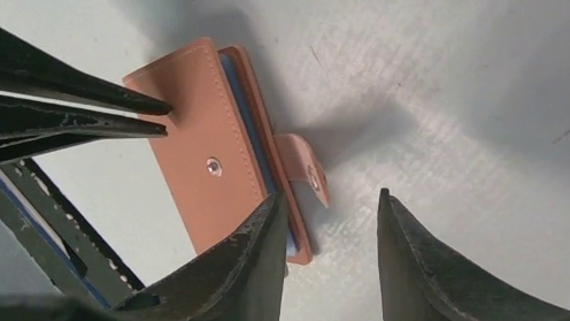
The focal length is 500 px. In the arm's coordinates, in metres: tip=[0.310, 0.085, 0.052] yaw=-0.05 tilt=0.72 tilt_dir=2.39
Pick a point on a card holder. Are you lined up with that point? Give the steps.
Card holder: pixel (229, 161)
Spot straight below the gripper: (397, 150)
Error right in the picture ≈ -0.068 m
Error up in the picture ≈ -0.015 m
Picture right, in the arm's axes = (cos(yaw), sin(yaw)) = (cos(-0.05), sin(-0.05)) = (0.999, -0.050)
Picture up, in the arm's axes = (-sin(yaw), cos(yaw)) = (0.050, 0.999)
Move = error right × picture right + error up × picture up = -0.068 × (0.999, -0.050) + (-0.015) × (0.050, 0.999) = (-0.069, -0.012) m
New position = tip + move = (0.310, 0.085) + (-0.069, -0.012) = (0.241, 0.073) m
Length of the move = √((-0.069)² + (-0.012)²) = 0.070 m
Lined up (within 0.02 m)? 0.070 ≥ 0.02, so no
